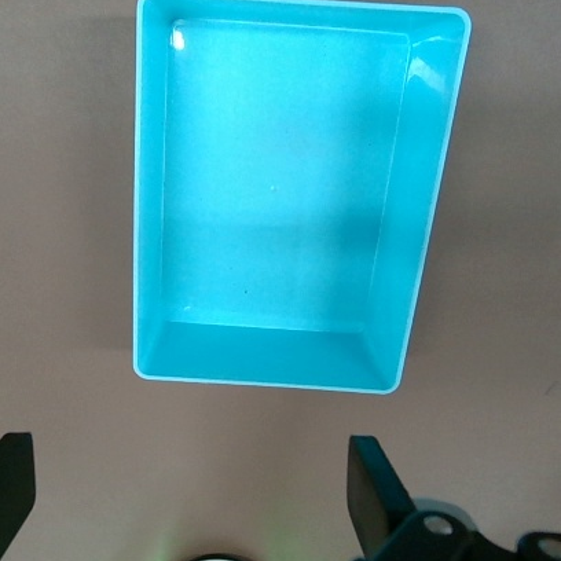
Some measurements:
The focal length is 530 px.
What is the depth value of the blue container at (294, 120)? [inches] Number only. 19.8
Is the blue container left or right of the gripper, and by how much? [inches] right by 3.0
